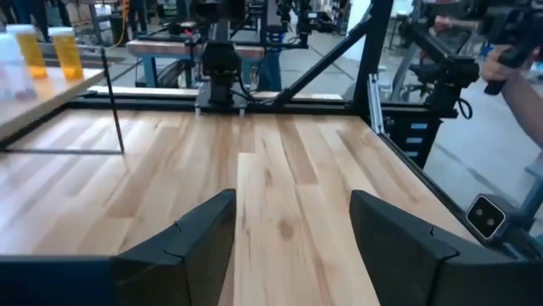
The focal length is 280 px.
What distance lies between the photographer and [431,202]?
426 millimetres

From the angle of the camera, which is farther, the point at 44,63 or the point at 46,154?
the point at 46,154

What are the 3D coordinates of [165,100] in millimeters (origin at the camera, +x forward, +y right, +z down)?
(698, -273, -138)

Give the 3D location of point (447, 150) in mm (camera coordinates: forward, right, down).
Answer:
(2573, 1645, -40)

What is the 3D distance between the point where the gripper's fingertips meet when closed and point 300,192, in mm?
323

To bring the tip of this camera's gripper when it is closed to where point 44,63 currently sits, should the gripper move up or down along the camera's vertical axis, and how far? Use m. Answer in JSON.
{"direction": "up", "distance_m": 0.146}

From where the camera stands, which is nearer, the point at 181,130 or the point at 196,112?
the point at 181,130

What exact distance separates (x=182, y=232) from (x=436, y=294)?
0.199 ft

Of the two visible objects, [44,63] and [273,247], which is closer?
[273,247]

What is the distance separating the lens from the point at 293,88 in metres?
0.681

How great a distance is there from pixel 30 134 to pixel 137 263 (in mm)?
671

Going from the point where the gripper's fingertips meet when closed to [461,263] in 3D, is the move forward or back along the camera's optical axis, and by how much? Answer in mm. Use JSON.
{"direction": "back", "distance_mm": 54}

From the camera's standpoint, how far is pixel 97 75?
40.2 centimetres

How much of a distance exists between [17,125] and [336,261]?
0.357 m

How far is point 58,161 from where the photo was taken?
1.500 ft

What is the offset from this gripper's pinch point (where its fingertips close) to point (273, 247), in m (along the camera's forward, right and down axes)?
(0.222, -0.010, 0.092)

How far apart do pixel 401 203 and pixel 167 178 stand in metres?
0.367

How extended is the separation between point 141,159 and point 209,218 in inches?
17.92

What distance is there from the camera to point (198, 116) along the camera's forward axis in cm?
66.6

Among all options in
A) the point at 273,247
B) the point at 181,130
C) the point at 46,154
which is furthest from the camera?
the point at 181,130

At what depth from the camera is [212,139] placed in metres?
0.563

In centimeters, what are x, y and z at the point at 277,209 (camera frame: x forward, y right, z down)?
(39.1, 0.5, 7.7)

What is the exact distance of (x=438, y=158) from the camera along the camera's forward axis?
2429mm

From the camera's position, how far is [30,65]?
1.181 feet

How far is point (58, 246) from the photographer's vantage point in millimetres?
310

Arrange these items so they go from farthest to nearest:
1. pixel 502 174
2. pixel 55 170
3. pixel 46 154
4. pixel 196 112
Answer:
pixel 502 174 → pixel 196 112 → pixel 46 154 → pixel 55 170

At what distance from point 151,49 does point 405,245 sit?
176.1cm
